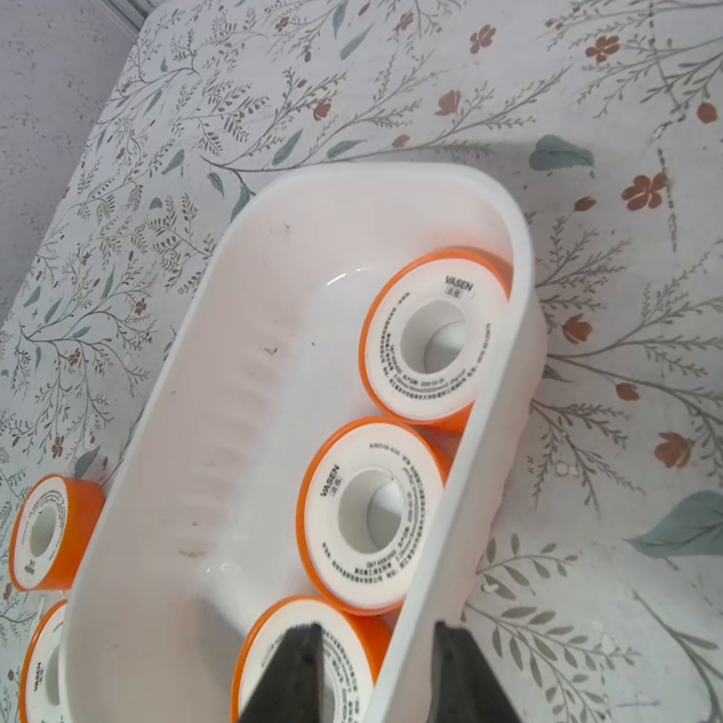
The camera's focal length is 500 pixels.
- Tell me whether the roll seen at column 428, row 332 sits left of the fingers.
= no
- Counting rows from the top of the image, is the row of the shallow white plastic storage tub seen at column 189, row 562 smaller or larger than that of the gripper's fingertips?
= smaller
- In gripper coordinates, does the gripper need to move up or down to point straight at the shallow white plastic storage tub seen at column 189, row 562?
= down
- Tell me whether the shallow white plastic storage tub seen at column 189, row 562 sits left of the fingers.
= yes
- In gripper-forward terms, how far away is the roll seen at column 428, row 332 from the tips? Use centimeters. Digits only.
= 14.7
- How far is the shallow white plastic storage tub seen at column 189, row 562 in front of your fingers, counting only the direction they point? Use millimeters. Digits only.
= 132
